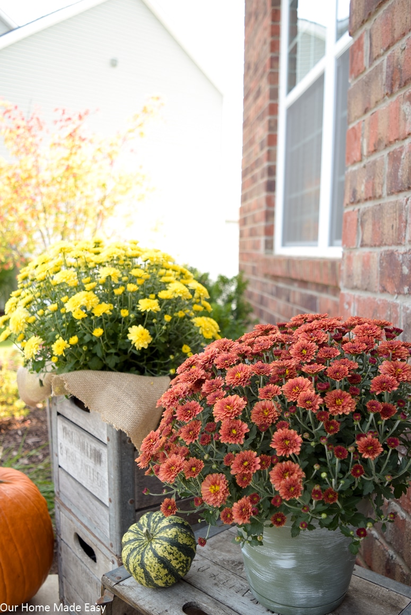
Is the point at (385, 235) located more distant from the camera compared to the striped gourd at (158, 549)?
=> Yes
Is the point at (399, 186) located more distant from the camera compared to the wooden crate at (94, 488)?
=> No
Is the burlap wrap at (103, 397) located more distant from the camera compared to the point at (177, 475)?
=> Yes
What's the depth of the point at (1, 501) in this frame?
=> 181.7cm
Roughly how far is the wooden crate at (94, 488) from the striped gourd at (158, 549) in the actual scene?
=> 40.7cm
